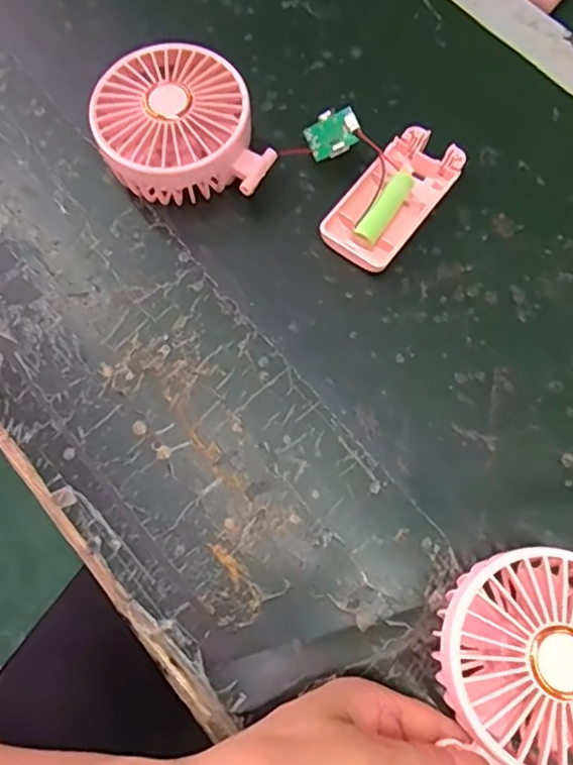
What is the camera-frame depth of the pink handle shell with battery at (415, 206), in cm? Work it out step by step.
Edge pixels: (453, 143), (354, 264)
Actual size parallel to the image plane: about 9.2 cm
Apparent size = sqrt((453 - 354)^2 + (264 - 143)^2) = 156 px
Focal length: about 610 px
Distance = focal length * actual size / apparent size = 610 * 9.2 / 156 = 36.0 cm
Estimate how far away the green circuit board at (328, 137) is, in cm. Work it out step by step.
Edge pixels: (307, 145), (359, 123)
Actual size parallel to the image plane: about 3.3 cm
Apparent size = sqrt((359 - 307)^2 + (145 - 123)^2) = 56 px
Distance = focal length * actual size / apparent size = 610 * 3.3 / 56 = 35.9 cm
